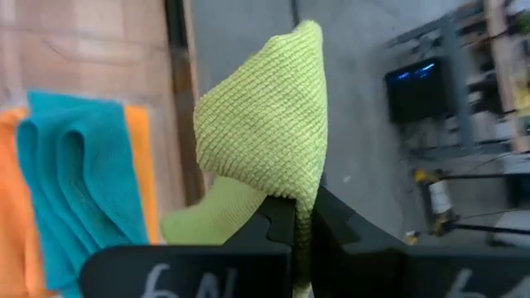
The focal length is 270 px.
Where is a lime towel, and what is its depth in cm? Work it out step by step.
Location: (265, 132)
Opposite edges: (196, 148), (324, 161)
Apparent span = sqrt((324 - 196)^2 + (161 - 148)^2) = 129 px
True span ≈ 4.5 cm
Distance from the camera = focal length * true span / apparent span = 270 * 4.5 / 129 = 9.4 cm
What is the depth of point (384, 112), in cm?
225.4
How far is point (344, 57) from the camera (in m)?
2.006
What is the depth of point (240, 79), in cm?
9.0
